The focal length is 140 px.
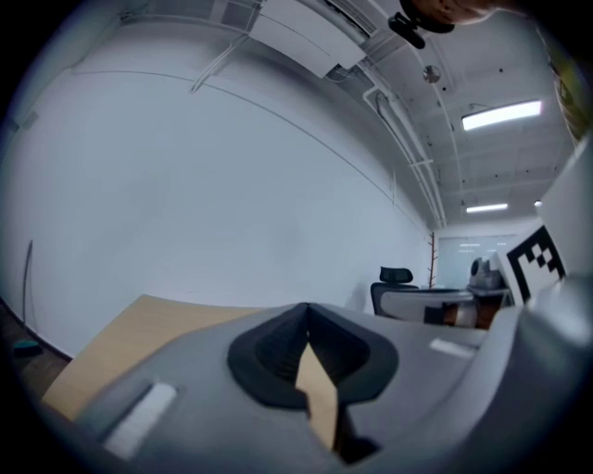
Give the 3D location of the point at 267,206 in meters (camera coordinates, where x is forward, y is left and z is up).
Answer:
(0.806, 0.193, 0.172)

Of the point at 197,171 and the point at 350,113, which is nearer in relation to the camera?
the point at 197,171

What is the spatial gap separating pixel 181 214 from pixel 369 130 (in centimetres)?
238.2

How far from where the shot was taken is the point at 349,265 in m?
1.188

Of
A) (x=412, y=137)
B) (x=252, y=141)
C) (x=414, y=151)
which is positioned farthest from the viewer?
(x=414, y=151)

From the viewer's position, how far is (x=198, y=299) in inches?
22.98

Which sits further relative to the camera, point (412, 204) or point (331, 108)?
point (412, 204)

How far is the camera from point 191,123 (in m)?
0.549

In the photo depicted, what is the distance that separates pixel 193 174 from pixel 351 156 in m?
1.392

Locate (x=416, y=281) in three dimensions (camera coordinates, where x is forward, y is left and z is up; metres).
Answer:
(2.485, -2.569, -1.018)

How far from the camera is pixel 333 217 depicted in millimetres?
1093

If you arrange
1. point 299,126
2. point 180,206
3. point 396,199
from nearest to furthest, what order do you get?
point 180,206 → point 299,126 → point 396,199

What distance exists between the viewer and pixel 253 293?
741 mm

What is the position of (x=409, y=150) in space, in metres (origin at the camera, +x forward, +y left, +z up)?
(1.380, -1.421, 1.119)

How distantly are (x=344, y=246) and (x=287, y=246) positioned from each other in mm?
534

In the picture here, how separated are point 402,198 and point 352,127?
1.470m

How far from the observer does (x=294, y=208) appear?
35.65 inches

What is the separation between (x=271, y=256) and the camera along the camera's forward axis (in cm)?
81.3

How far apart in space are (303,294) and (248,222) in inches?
23.46

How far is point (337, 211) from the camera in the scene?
1128 millimetres

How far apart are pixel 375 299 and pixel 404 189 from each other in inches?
88.00

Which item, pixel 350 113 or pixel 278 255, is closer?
pixel 278 255

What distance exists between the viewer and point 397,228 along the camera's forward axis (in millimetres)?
1842
